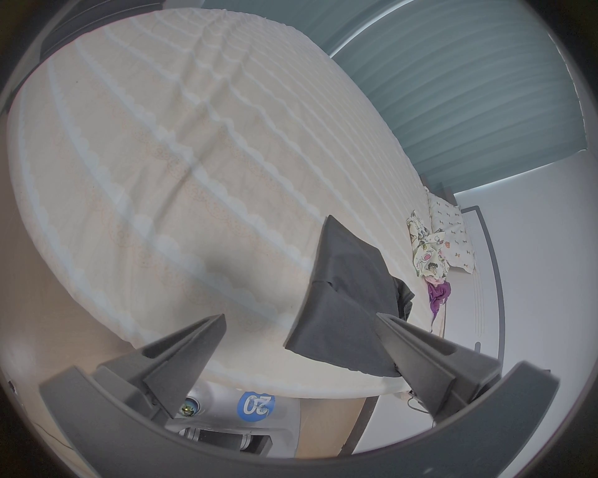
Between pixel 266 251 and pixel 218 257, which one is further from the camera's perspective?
pixel 266 251

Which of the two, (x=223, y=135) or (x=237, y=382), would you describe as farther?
(x=223, y=135)

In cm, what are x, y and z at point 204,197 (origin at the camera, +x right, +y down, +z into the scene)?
(-9.3, -4.1, 14.5)

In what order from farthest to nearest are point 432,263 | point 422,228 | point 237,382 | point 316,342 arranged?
point 422,228 > point 432,263 > point 316,342 > point 237,382

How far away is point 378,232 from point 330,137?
9.83 inches

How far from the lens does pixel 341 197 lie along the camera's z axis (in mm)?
295

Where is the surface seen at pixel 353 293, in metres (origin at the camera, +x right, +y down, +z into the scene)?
(0.087, 0.085, 0.236)

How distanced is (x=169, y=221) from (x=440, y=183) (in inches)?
84.79

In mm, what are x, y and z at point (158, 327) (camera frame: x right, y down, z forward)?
(-116, 74, 98)

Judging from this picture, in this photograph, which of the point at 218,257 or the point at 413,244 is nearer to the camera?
the point at 218,257

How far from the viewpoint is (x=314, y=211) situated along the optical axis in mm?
240

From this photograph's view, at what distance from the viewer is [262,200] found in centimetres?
18.9

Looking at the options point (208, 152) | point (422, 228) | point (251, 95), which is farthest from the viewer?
point (422, 228)

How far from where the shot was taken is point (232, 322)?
0.138 metres

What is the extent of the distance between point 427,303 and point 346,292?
0.675 m

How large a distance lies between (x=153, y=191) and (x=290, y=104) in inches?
11.78

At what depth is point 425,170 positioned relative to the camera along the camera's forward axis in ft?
4.334

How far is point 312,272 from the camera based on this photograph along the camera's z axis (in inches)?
8.39

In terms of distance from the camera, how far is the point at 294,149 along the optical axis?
24.3cm

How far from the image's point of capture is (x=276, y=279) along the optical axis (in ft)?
0.584

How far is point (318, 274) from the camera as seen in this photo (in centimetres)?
21.2

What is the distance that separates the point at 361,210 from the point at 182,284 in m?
0.334

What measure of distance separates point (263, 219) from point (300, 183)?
0.298 feet
